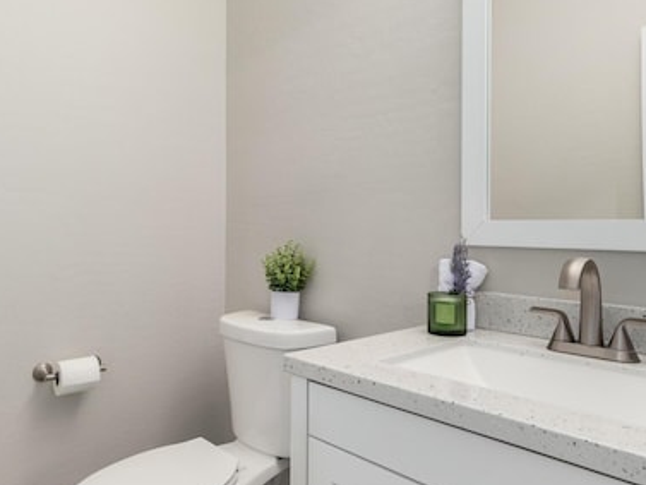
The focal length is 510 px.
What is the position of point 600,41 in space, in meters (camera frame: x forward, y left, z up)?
(1.09, -0.58, 0.42)

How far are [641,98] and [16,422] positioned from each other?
1.82 m

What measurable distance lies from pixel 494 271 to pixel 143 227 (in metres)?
1.17

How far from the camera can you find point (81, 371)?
5.01ft

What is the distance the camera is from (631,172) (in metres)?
1.05

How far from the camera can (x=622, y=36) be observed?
1056 millimetres

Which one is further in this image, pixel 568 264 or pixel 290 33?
pixel 290 33

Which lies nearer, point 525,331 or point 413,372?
point 413,372

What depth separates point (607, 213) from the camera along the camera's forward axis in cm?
107

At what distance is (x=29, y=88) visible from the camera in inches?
58.7

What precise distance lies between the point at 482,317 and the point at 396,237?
315mm

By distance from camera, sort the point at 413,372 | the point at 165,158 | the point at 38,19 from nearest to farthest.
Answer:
the point at 413,372 < the point at 38,19 < the point at 165,158

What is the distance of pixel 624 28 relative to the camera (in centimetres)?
105

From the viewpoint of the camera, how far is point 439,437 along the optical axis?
0.77 metres

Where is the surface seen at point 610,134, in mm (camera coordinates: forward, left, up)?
(1081, -591, 226)

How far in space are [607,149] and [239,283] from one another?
4.29ft

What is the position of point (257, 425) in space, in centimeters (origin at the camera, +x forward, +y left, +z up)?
(153, 20, -54)

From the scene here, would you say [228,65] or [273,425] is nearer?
[273,425]

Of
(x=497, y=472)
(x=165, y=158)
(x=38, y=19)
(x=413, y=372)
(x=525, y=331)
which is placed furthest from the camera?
(x=165, y=158)

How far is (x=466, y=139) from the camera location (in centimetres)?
125

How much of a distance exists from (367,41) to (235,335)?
96cm

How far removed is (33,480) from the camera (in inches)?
60.8

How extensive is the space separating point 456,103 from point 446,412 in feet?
2.67
